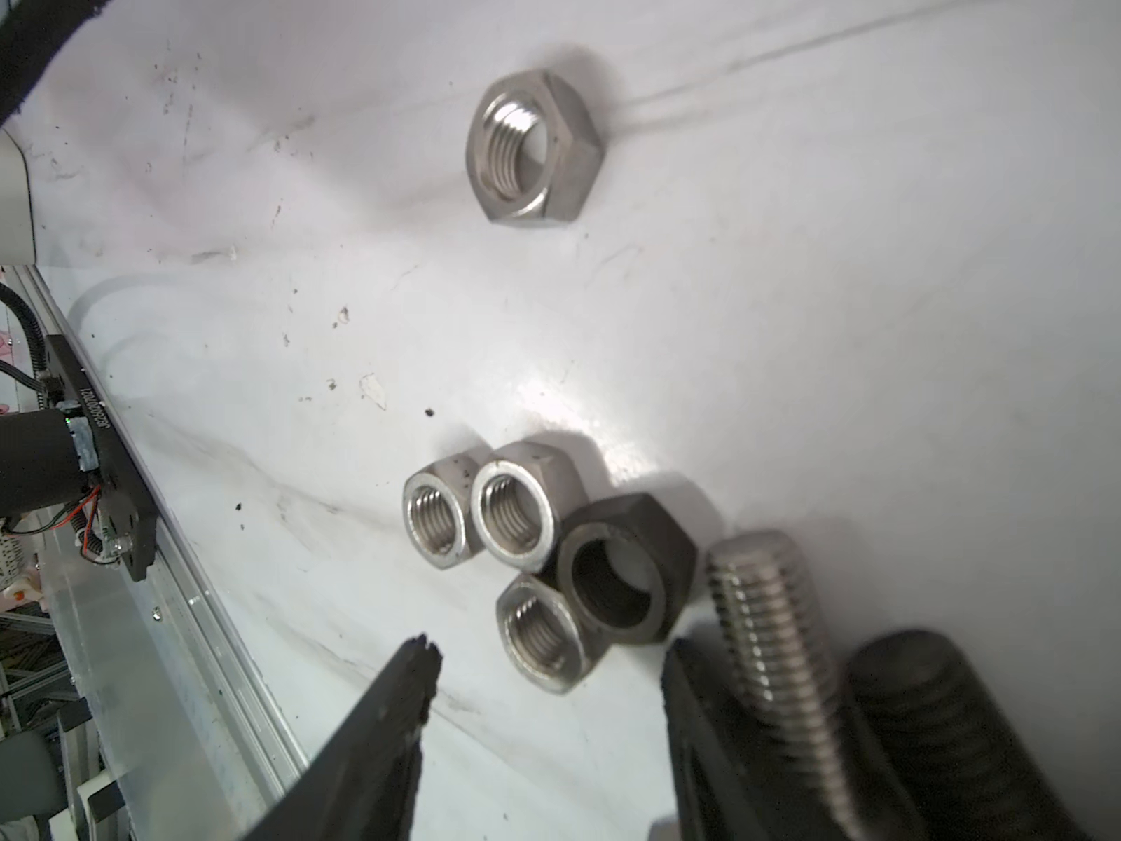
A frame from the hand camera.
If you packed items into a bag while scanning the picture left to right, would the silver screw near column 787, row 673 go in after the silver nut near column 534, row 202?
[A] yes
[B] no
A
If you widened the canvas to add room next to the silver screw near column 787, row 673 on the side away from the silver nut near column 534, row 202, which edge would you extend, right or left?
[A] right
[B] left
A
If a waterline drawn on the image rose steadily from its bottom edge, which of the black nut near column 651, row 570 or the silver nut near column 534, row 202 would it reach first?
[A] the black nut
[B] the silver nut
A
